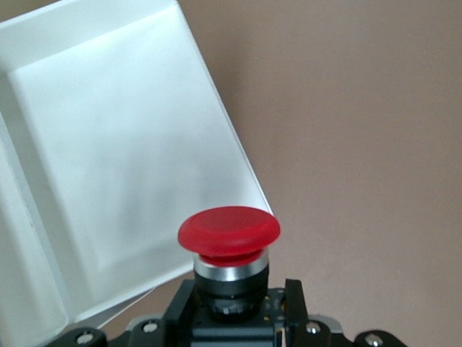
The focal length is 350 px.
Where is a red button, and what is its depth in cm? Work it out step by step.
Location: (229, 235)
Edge pixels: (178, 236), (277, 236)
Apparent size = 277 - 178 = 99 px
True size ≈ 3.7 cm
Distance from the camera = focal length * true size / apparent size = 350 * 3.7 / 99 = 13.1 cm
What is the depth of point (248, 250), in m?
0.13
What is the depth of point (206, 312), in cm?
13.6
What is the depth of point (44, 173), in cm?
34.4
